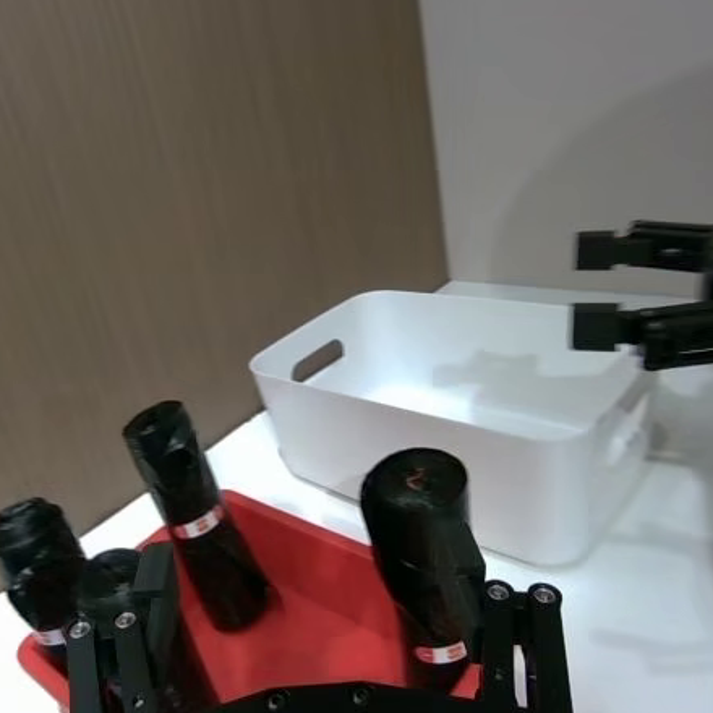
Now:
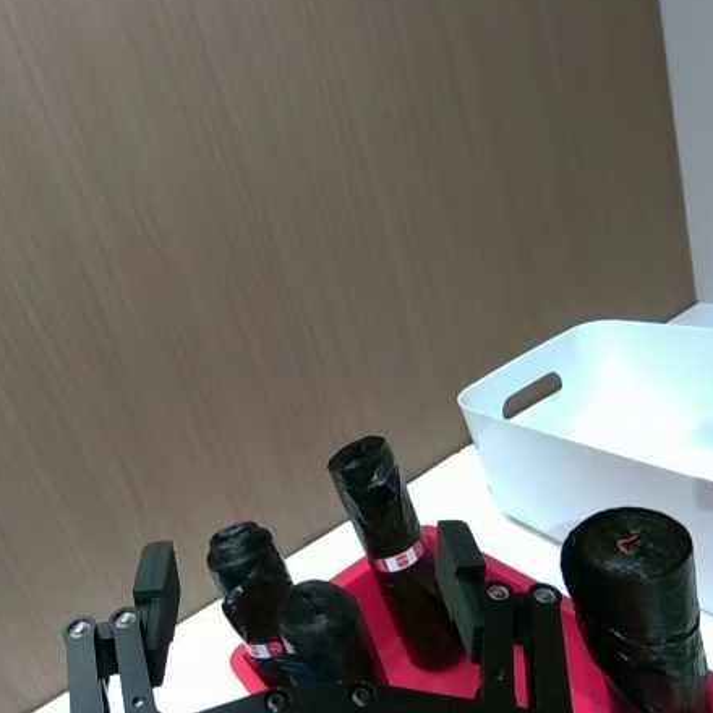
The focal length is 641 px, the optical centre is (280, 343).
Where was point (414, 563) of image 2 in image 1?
[214, 526]
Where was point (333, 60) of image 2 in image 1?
[121, 8]
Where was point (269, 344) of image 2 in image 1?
[53, 310]
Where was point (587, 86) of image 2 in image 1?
[364, 72]
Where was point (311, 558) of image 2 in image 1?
[104, 537]
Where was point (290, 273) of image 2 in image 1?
[76, 234]
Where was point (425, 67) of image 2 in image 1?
[216, 30]
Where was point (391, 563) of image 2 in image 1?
[191, 528]
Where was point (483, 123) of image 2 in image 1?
[272, 96]
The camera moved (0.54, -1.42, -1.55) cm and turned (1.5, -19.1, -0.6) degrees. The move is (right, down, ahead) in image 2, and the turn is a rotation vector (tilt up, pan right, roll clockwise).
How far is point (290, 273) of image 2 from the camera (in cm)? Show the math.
In image 1: (76, 234)
Lens distortion: small
Corrected for the turn = (76, 234) rotated by (-1.5, 19.1, 0.6) degrees = (298, 255)
Shift in y = 255 - 273 = -18 px
Pixels from centre = 255 - 343 = -88 px
Depth = (focal length · move down - pixels from centre · move ahead) / shift = (641 · (-1.42) - (-88) · (-1.55)) / (-18) = (-910.22 - 136.4) / (-18) = -1046.62 / (-18) = 58.1 cm
